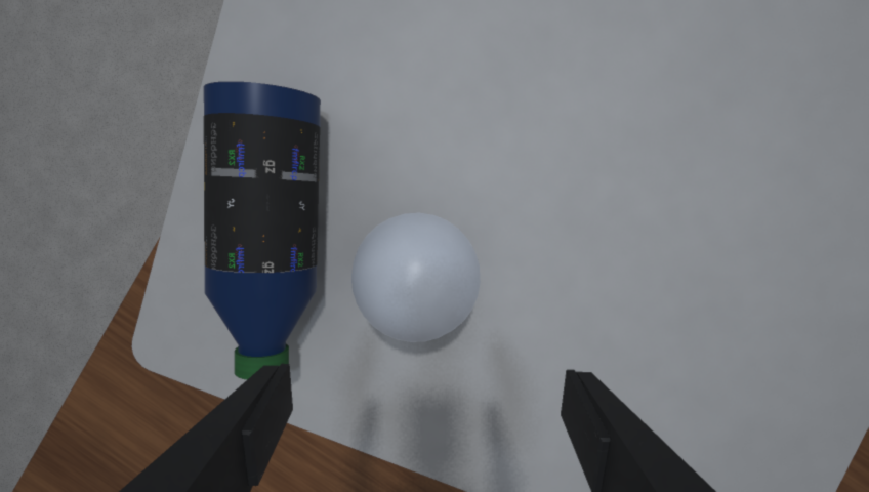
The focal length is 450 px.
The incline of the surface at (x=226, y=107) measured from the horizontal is 10 deg.
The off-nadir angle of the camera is 8 deg.
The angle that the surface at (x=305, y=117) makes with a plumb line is 21 deg.
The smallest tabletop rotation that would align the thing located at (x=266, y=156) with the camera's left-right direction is 87 deg.
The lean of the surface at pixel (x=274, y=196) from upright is 55 deg.
